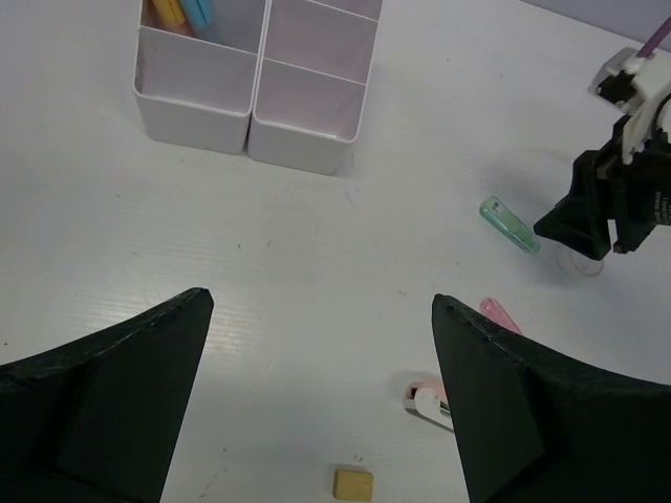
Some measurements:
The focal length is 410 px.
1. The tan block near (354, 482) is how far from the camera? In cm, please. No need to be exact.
35
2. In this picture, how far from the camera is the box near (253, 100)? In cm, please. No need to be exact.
34
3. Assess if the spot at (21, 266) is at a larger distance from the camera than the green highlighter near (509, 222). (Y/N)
N.
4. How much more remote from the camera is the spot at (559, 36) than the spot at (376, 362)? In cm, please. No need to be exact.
20
